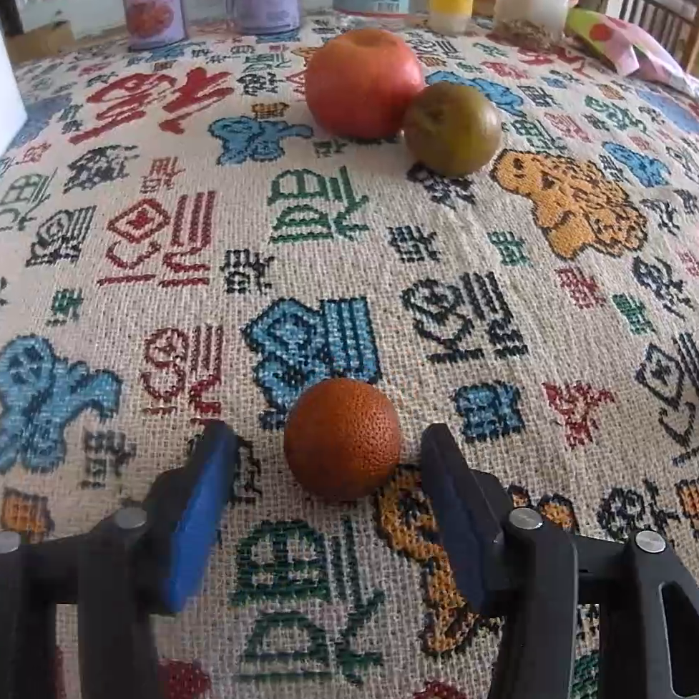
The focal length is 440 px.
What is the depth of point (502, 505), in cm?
7.9
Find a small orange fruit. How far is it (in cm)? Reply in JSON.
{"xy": [343, 434], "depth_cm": 10.0}
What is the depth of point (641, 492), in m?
0.110
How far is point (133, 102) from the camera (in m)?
0.270
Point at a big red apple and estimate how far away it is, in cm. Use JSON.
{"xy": [363, 79], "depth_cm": 19.2}
